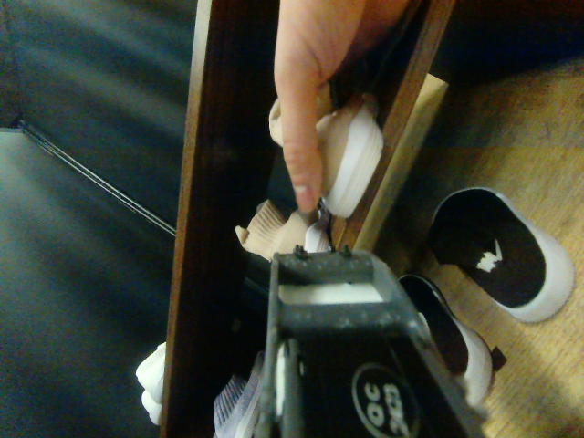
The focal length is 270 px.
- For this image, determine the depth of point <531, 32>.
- Around 15.9cm.
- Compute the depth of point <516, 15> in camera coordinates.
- Around 15.2cm.
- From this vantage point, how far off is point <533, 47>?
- Around 17.0cm.
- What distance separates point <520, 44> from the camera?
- Around 17.4cm.
